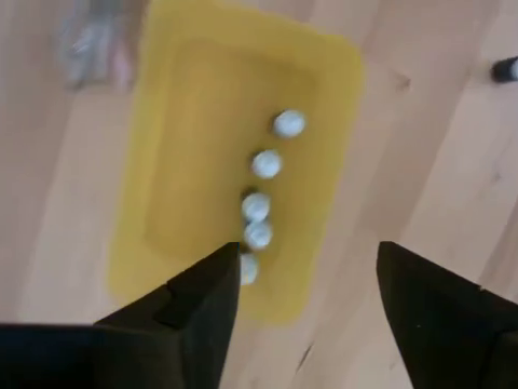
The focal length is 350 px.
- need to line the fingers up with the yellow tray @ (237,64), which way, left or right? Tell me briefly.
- Left, judging by the image.
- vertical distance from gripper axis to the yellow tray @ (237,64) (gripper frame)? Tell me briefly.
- 6.0 cm up.
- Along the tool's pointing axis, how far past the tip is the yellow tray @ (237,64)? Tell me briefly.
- About 17.7 cm along the axis.
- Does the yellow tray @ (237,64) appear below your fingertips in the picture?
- No.
